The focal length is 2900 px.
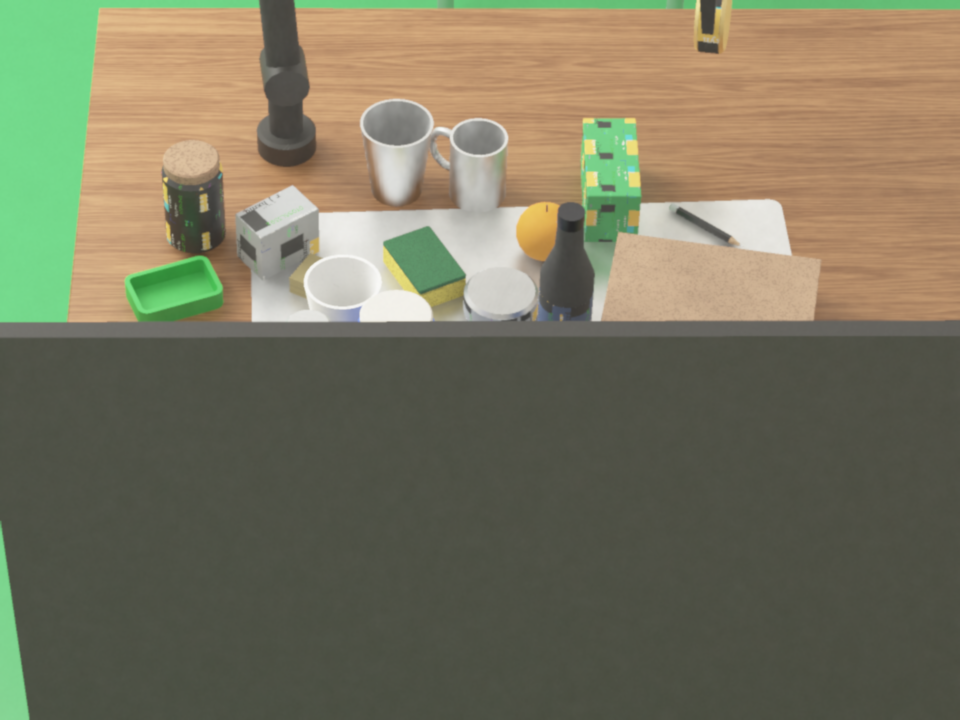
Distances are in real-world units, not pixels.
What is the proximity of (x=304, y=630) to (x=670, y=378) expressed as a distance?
0.503 metres

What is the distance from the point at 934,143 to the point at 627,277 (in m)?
0.496

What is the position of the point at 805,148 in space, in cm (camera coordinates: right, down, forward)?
(39.6, -25.7, 353.5)

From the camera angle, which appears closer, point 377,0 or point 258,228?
point 258,228

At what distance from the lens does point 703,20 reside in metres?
3.402

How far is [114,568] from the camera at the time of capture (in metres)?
2.852

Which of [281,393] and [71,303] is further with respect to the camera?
[71,303]

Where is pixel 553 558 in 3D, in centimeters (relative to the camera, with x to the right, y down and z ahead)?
(7.2, 19.5, 285.8)

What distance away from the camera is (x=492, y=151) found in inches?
135.89

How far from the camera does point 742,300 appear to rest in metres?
3.268

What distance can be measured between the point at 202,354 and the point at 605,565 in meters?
0.487

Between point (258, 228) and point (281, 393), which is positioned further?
point (258, 228)

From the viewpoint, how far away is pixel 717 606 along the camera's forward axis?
2918mm

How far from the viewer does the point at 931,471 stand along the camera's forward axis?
2.780 meters

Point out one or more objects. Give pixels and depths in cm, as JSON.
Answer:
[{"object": "box", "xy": [610, 178], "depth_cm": 337.8}]

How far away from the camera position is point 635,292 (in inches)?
128.86

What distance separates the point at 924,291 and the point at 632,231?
346mm

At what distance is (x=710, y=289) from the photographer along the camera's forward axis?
10.759 feet
